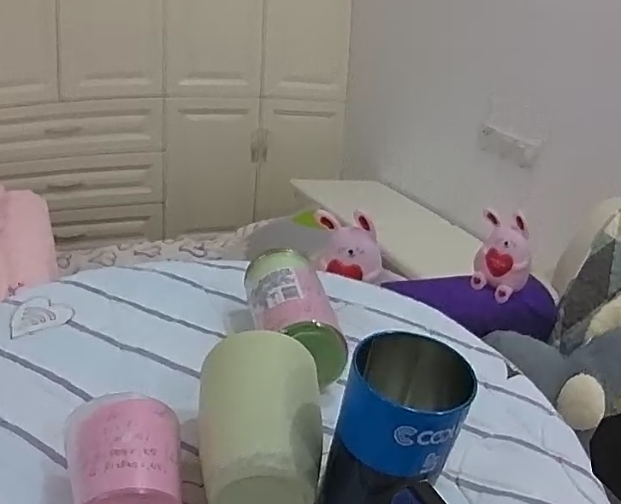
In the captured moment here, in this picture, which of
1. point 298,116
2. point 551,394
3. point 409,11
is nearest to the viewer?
point 551,394

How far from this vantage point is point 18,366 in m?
0.364

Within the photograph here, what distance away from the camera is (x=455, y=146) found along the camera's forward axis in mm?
1690

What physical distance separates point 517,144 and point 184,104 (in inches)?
49.44

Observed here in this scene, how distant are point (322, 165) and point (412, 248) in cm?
100.3

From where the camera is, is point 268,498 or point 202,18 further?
point 202,18

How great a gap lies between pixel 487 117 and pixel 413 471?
58.44 inches

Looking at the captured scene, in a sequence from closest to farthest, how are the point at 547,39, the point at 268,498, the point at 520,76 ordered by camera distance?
the point at 268,498 → the point at 547,39 → the point at 520,76

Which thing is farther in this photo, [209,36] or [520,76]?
[209,36]

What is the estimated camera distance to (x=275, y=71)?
2.118 metres

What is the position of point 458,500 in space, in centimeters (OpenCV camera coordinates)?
(10.6, 15.6, 31.4)

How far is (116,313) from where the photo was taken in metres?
0.461

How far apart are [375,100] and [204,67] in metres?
0.690

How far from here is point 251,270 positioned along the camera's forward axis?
48.0 centimetres

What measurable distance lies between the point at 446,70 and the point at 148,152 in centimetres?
117.5

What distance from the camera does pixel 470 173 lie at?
1633 mm

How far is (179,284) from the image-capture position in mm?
533

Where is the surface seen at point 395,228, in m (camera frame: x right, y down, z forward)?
(0.260, -0.075, 1.591)

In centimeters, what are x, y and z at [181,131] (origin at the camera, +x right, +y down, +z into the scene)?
(-49.3, -49.0, 203.9)

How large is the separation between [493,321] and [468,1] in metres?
1.115

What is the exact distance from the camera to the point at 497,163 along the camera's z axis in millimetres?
1524

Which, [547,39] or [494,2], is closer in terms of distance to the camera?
[547,39]

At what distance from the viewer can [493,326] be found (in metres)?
0.932
